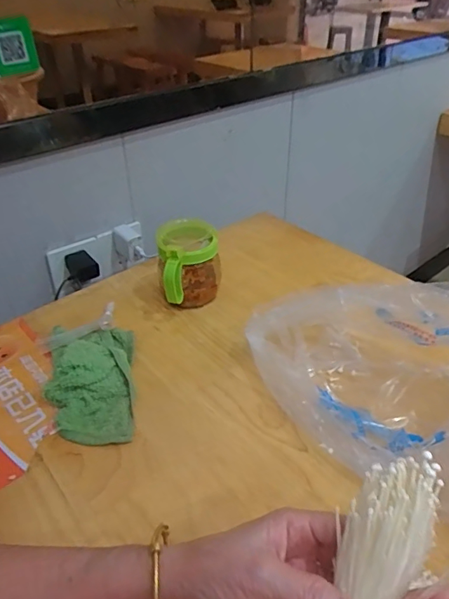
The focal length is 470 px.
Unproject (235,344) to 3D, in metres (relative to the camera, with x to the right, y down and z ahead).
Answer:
(0.014, 0.057, 0.586)

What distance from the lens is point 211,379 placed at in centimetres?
54.0

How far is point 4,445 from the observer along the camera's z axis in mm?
464

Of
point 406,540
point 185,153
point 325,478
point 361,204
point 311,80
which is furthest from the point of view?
point 361,204

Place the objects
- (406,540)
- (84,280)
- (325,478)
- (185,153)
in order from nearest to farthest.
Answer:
(406,540), (325,478), (84,280), (185,153)

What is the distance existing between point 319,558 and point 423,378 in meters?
0.245

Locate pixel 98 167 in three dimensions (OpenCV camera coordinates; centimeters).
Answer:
(-19.4, -20.3, 72.1)

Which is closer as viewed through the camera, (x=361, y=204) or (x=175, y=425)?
(x=175, y=425)

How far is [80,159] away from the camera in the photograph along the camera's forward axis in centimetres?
69.2

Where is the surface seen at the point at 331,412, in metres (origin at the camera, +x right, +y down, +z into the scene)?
(0.107, 0.113, 0.471)

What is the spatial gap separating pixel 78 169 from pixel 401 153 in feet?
3.255

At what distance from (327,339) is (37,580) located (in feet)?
1.293

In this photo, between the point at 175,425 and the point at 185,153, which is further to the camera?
the point at 185,153

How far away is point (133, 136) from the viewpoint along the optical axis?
29.08 inches

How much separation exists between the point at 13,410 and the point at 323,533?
13.99 inches

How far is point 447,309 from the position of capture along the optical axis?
470 mm

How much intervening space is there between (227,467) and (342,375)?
0.176m

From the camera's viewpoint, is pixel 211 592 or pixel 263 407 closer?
pixel 211 592

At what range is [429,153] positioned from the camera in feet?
4.681

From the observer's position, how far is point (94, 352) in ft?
1.734

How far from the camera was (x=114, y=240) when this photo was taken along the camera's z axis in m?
0.797

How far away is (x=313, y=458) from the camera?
44.8 cm

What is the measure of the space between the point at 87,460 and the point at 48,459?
3.8cm
